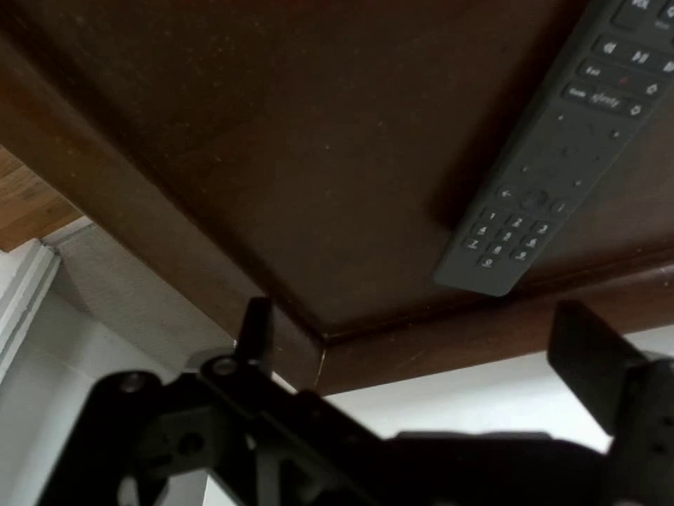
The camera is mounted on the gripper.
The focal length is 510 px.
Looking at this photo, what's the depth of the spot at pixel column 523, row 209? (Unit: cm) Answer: 24.4 cm
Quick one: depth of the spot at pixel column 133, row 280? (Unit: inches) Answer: 55.3 in
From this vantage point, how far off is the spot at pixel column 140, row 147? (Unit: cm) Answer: 24.9 cm
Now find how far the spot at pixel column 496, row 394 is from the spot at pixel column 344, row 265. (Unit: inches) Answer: 8.5 in
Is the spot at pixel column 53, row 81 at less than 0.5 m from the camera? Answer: yes
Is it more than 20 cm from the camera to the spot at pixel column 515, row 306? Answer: yes
